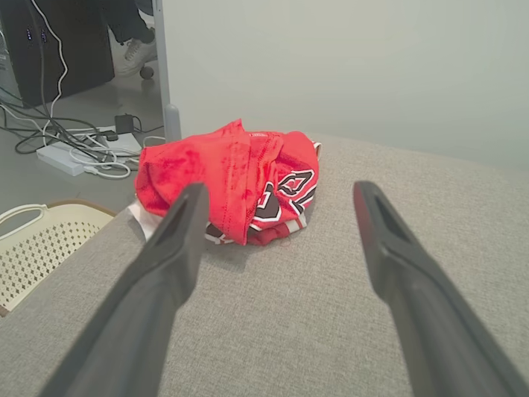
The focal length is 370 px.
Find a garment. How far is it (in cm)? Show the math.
Location: (238, 180)
Edge pixels: (139, 163), (314, 199)
Size in the image = √((314 − 139)² + (199 − 163)²) = 179 px
Physical size ≈ 15.3 cm
Distance = focal length × physical size / size in the image = 370 × 15.3 / 179 = 31.6 cm
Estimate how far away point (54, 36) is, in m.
1.520
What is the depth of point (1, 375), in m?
0.219
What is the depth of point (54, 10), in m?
1.499
